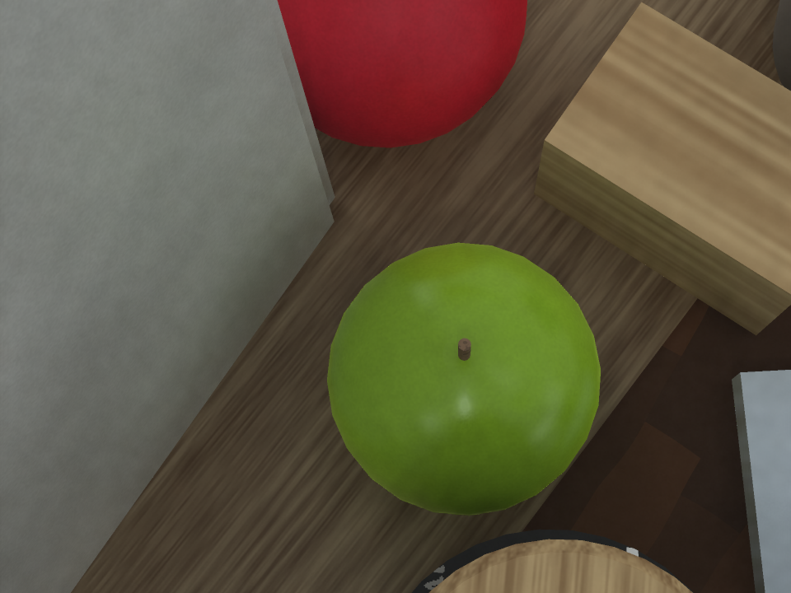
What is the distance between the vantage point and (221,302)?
0.908ft

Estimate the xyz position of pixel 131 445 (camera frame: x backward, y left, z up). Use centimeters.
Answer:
(-27.9, 5.8, -3.3)

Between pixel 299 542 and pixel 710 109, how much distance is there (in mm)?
138

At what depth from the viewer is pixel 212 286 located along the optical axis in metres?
0.265

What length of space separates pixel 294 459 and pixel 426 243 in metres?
0.063

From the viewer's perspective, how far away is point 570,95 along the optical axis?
0.327 meters

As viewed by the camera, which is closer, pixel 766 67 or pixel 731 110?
pixel 731 110

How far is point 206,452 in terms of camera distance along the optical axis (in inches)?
12.21

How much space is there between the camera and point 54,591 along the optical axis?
0.291 metres

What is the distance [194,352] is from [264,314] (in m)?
0.037

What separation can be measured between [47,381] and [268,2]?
74 mm

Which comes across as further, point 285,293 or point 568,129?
point 285,293

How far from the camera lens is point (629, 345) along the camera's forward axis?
0.312 m

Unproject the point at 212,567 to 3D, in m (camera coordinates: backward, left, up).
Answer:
(-0.304, 0.043, -0.064)

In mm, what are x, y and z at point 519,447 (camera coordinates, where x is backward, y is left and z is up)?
(-259, -25, -31)

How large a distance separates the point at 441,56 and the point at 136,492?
125 millimetres

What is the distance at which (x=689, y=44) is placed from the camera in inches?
11.33

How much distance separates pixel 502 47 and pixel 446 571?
0.126 metres

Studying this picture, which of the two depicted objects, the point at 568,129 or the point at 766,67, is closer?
the point at 568,129

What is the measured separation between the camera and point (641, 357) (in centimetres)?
31.1

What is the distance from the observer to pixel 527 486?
267 millimetres
